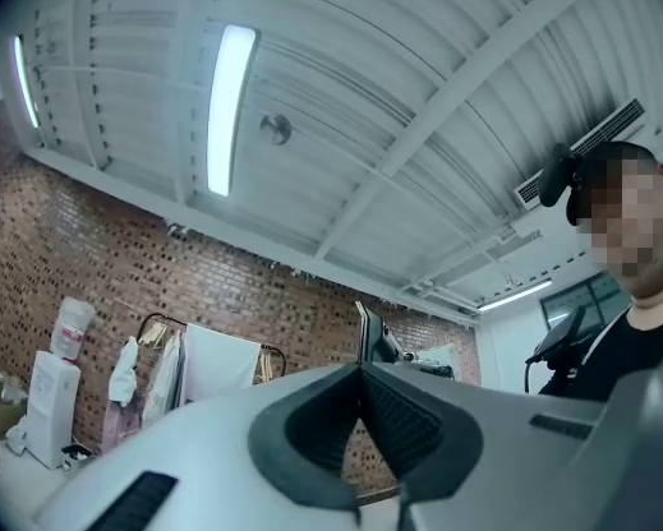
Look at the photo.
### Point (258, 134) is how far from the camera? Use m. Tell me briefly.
In this image, the depth of point (258, 134) is roughly 1.41m.

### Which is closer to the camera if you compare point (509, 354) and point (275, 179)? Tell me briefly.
In the depth comparison of point (509, 354) and point (275, 179), the closer one is point (275, 179).

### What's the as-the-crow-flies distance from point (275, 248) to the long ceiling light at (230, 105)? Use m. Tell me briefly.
The long ceiling light at (230, 105) lies at a distance from point (275, 248) of about 1.53m.

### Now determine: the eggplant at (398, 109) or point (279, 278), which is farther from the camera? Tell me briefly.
I don't see an eggplant.

